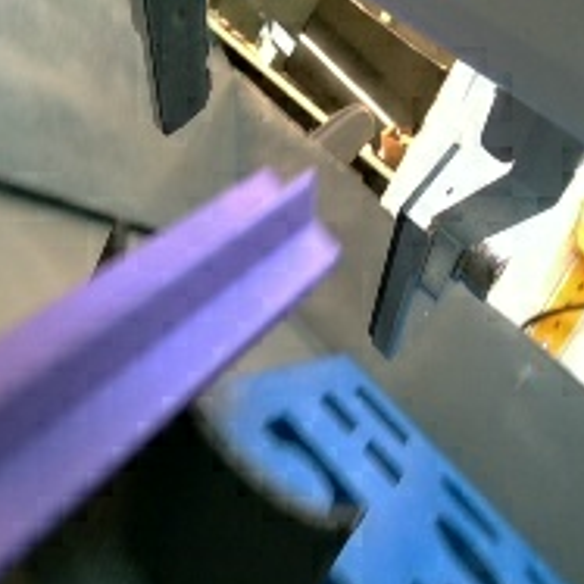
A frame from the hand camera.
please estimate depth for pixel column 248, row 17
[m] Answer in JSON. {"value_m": 3.466}
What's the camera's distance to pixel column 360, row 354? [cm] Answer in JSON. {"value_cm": 57.4}
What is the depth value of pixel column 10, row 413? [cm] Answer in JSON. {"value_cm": 10.9}
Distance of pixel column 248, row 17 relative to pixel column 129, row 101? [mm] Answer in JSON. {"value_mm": 3300}
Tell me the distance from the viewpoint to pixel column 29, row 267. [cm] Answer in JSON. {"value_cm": 28.0}
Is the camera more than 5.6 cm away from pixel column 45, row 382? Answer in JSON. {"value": true}
